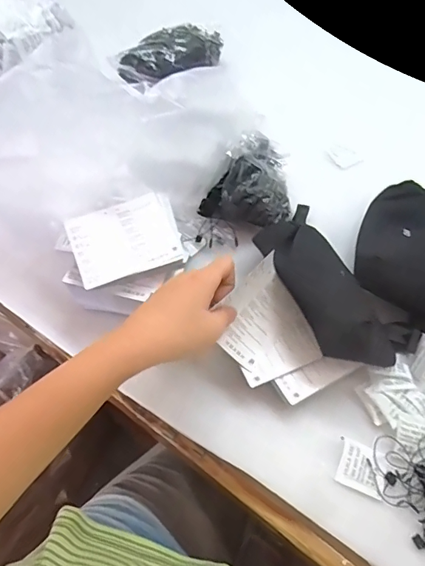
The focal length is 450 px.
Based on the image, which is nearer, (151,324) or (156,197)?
(151,324)

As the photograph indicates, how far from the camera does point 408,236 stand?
48.5 centimetres

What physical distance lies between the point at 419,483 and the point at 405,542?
0.160 ft

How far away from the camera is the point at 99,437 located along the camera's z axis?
0.954 meters

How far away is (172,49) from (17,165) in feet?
1.000

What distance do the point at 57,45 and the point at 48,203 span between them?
24.0 centimetres

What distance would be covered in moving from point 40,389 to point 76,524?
0.551 feet

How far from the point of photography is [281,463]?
15.73 inches

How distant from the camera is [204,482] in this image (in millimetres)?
541

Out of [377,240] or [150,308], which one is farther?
[377,240]

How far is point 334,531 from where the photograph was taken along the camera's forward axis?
377mm

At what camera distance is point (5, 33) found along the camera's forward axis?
61.4 cm

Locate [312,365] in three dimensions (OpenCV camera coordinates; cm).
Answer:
(9.6, 7.8, 42.5)

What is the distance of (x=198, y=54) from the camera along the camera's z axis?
66.0 cm

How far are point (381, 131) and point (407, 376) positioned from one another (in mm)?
383

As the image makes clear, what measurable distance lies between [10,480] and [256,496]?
0.204m

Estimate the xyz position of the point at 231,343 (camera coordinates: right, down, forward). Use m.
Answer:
(0.018, 0.058, 0.424)

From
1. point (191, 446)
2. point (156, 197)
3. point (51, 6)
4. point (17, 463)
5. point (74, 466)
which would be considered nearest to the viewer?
point (17, 463)

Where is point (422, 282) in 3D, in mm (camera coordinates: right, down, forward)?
(222, -1, 470)

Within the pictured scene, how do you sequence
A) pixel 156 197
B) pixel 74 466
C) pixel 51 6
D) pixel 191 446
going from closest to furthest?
pixel 191 446 → pixel 156 197 → pixel 51 6 → pixel 74 466

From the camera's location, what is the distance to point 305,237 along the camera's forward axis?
0.472 meters

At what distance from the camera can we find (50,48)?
0.584 m
